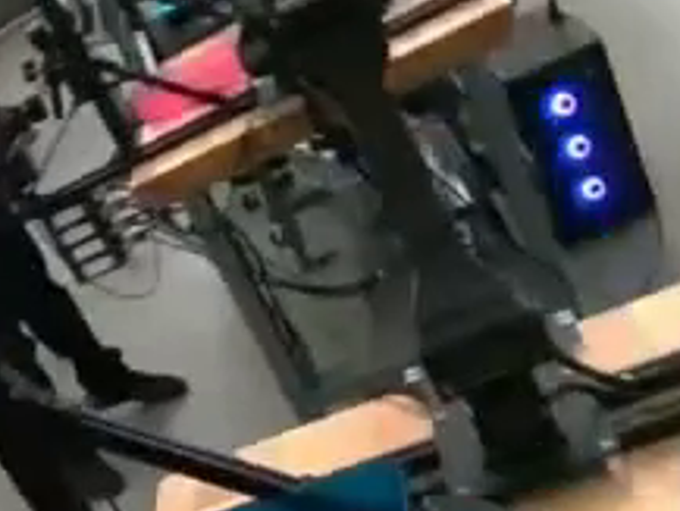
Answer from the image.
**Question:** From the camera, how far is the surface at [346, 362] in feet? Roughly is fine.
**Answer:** approximately 8 feet

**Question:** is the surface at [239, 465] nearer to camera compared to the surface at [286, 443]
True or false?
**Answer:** true

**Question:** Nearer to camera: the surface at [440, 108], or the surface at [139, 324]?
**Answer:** the surface at [440, 108]

